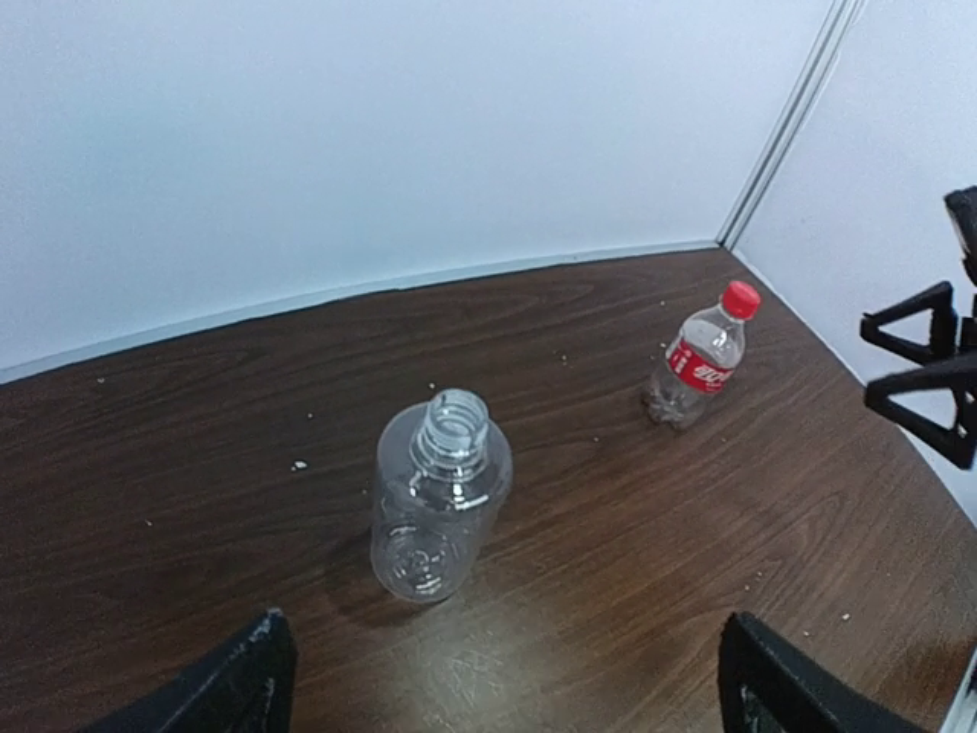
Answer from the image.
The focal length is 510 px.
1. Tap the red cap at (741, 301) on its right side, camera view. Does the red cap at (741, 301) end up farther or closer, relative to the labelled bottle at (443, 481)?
Closer
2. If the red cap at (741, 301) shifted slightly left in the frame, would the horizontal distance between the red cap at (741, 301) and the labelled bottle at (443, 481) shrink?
Yes
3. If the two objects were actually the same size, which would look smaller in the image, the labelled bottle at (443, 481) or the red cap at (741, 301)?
The red cap
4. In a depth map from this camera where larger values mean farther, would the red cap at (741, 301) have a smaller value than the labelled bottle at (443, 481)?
No
